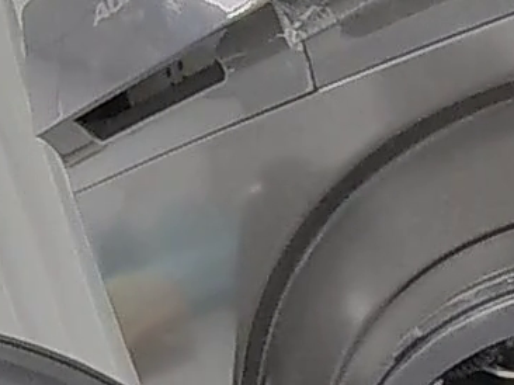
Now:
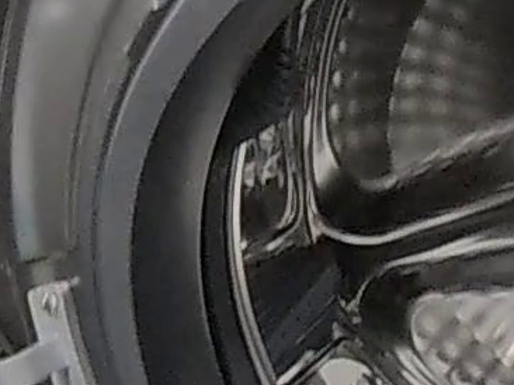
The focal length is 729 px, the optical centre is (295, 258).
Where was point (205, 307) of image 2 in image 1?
out of view
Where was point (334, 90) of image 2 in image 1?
hidden
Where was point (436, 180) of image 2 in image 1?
out of view
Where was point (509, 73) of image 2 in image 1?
out of view
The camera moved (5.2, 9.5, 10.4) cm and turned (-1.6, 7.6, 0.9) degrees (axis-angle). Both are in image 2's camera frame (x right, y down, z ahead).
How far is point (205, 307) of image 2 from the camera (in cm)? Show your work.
Match in image 1: out of view, so can't triangulate
Depth by eye ≈ 30.0 cm
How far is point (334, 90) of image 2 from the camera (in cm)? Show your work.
Match in image 1: hidden, so can't triangulate
Depth by eye ≈ 52.9 cm
